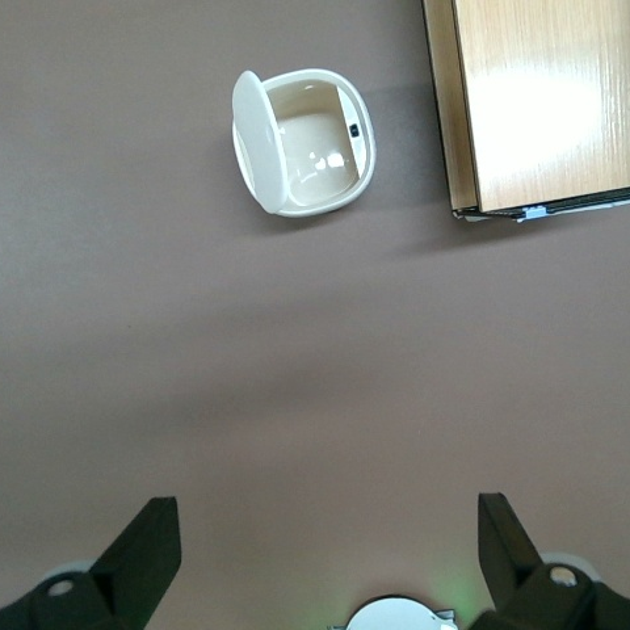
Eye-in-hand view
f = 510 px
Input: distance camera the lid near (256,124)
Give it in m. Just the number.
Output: 0.448
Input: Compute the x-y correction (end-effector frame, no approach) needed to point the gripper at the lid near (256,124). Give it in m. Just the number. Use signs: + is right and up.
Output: -0.089, +0.185
